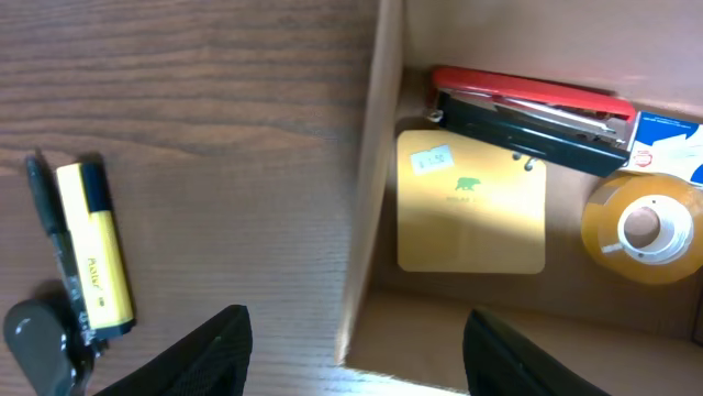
Can you tell how far the surface at column 52, row 209 is from the camera (cm)?
23.7
Which is nearer to the camera, would you say: the surface at column 209, row 344 or the surface at column 387, row 238?
surface at column 209, row 344
Which is nearer in depth, the surface at column 109, row 48 or the surface at column 677, row 317?
surface at column 677, row 317
Where along the depth axis is the surface at column 352, row 374, counting from the camera (cm)?
22.4
